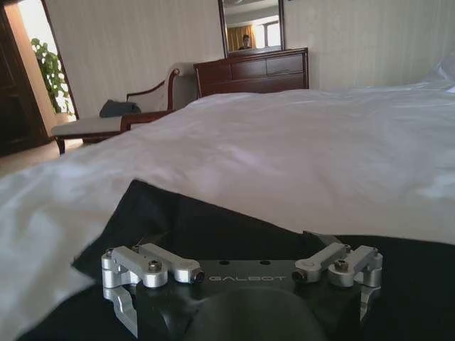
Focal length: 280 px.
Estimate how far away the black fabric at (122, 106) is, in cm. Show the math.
Actual size ≈ 45.0 cm
Endpoints: (101, 109), (136, 105)
Apparent size = √((136 - 101)² + (109 - 105)²) = 35 px
Distance from the camera = focal length × actual size / apparent size = 280 × 45.0 / 35 = 360.0 cm
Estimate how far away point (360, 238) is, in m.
0.226
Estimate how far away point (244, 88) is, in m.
2.871
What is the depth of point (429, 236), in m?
0.224
